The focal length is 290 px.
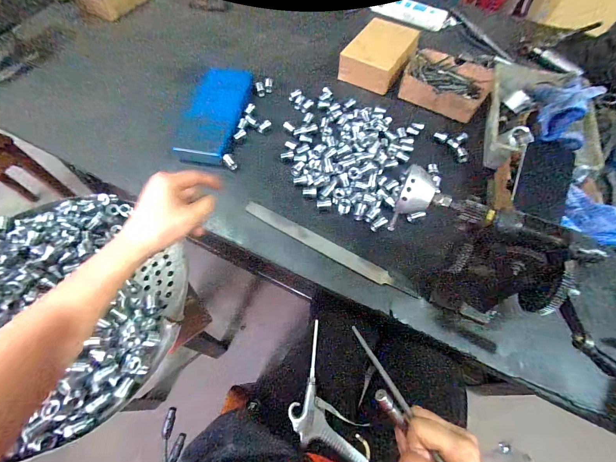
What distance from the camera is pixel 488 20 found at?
75.8 centimetres

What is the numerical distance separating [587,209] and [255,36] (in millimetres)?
762

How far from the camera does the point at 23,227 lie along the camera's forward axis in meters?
0.458

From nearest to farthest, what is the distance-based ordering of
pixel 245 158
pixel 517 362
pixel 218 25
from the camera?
pixel 517 362
pixel 245 158
pixel 218 25

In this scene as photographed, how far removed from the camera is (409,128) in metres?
0.587

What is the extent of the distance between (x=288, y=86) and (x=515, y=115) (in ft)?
1.508

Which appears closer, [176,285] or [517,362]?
[517,362]

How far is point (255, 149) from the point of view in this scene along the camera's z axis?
54.8 cm

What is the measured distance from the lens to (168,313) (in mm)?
429

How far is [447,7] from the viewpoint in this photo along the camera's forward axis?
2.545 feet

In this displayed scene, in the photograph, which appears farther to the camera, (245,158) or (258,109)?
(258,109)

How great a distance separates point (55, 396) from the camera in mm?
348

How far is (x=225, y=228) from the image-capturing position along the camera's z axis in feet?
1.547

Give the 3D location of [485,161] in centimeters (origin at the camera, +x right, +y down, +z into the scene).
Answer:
(33.3, -13.0, 54.5)

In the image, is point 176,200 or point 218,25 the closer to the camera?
point 176,200

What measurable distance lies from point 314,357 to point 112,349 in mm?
282

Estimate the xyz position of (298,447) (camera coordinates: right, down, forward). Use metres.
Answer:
(-0.013, 0.292, 0.386)

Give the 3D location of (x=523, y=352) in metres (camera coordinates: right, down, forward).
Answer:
(0.284, 0.160, 0.378)

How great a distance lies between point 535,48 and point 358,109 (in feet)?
1.710

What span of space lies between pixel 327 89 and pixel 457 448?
0.640 metres

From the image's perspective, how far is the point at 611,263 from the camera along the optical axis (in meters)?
0.466

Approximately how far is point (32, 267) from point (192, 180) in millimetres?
283

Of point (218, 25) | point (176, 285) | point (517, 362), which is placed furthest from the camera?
point (218, 25)
